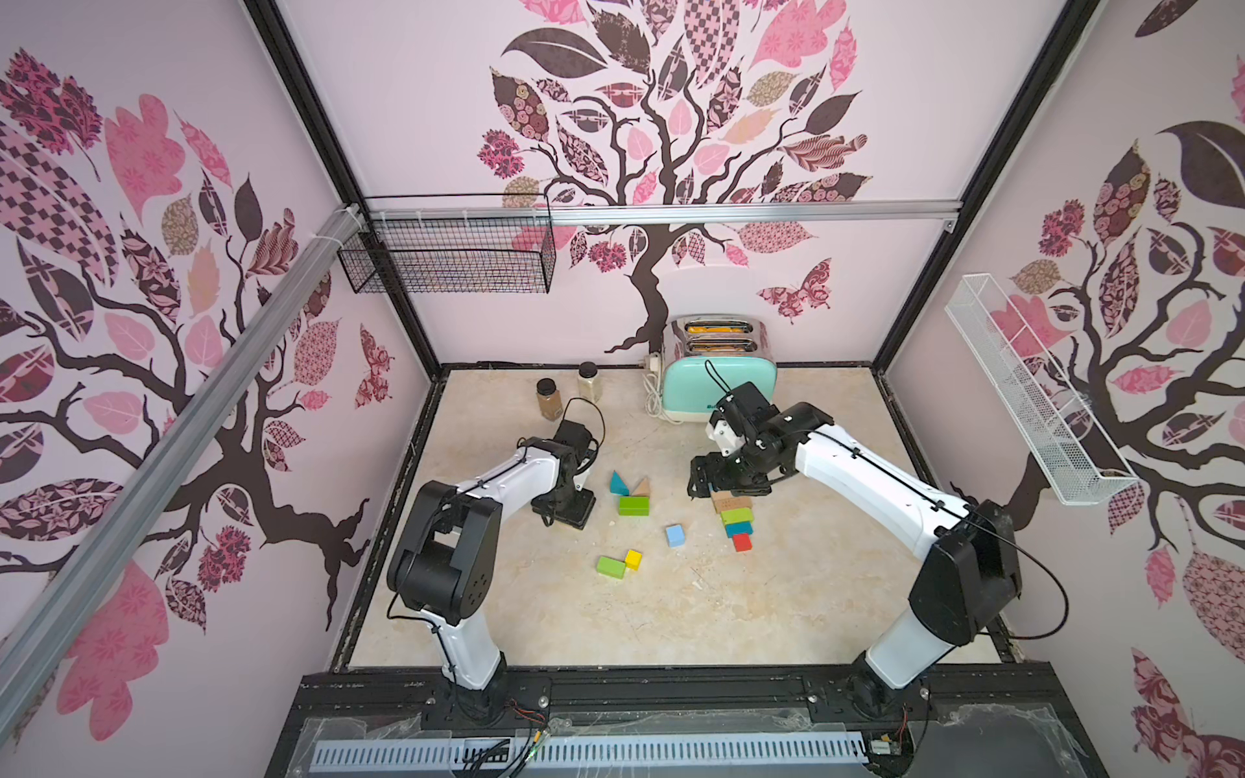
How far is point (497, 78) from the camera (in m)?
0.781
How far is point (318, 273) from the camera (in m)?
0.787
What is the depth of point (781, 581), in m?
0.882
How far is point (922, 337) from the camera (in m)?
1.150
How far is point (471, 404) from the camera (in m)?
1.182
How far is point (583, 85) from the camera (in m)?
0.791
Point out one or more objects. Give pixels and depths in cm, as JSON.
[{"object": "green block", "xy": [615, 568], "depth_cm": 88.6}, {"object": "teal block", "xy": [732, 530], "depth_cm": 94.5}, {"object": "white wire shelf", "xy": [1084, 469], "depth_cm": 66.0}, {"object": "white toaster power cable", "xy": [652, 375], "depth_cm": 110.1}, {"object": "black wire basket", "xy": [377, 259], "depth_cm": 98.5}, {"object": "brown spice jar black lid", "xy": [551, 404], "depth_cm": 108.1}]
